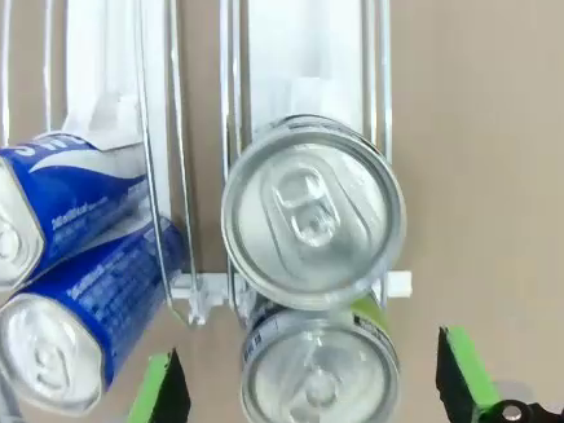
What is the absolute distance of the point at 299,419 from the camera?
0.149 meters

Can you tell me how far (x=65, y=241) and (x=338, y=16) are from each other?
0.625 feet

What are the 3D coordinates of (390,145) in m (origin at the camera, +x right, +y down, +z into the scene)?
(0.064, -0.040, 0.272)

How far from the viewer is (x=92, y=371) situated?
15.7cm

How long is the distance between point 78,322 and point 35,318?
1.8 cm

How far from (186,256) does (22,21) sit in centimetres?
19.5

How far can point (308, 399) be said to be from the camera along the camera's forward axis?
0.147 m

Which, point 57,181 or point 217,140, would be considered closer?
point 57,181

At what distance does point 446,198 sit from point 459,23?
109mm

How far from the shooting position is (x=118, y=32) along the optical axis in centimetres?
26.0

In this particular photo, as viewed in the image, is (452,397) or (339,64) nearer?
(452,397)

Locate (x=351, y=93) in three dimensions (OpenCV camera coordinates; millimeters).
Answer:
(40, -68, 262)

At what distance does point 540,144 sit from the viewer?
26.9 centimetres

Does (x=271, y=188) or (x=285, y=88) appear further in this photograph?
(x=285, y=88)

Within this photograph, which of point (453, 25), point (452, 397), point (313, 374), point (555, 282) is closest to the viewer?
point (452, 397)

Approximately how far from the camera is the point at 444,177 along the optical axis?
277 millimetres

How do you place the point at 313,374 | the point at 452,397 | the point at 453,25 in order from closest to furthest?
the point at 452,397
the point at 313,374
the point at 453,25

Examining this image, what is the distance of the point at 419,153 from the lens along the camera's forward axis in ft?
0.899

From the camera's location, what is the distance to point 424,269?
29.0cm

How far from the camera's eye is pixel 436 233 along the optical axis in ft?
0.934

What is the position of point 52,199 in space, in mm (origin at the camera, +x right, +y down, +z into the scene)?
(-84, -4, 157)

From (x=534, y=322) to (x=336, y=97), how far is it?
0.695 feet

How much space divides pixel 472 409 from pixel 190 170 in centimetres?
21.8
